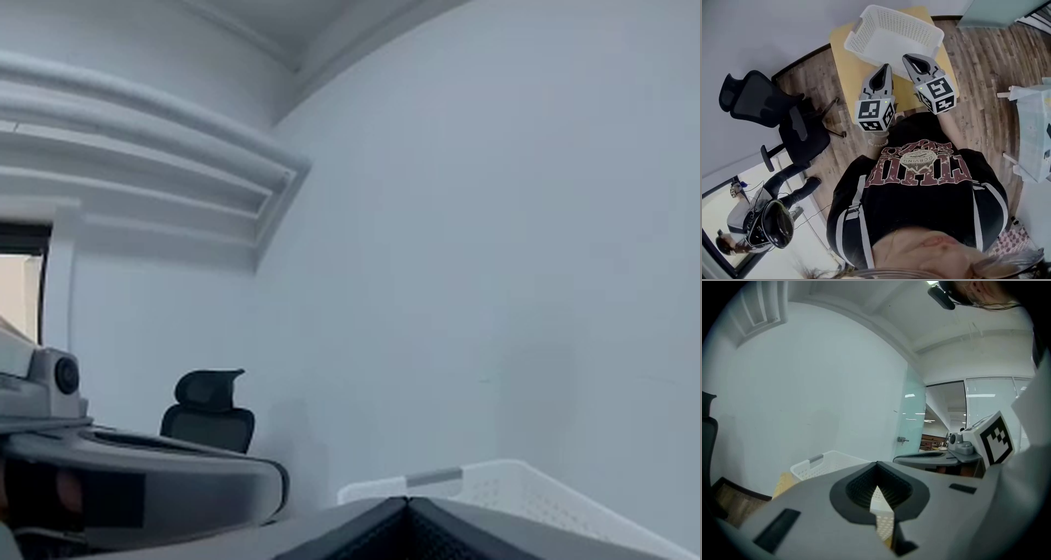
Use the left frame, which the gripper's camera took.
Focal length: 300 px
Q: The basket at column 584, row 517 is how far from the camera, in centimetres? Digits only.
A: 19.5
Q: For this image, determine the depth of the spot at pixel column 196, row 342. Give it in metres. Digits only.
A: 1.476
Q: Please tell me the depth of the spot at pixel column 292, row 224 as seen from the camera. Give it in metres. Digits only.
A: 1.551
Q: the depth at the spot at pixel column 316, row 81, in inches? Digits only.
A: 75.6
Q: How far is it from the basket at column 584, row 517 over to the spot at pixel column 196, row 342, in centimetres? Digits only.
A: 165.4
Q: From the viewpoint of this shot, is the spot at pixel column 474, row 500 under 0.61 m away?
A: Yes
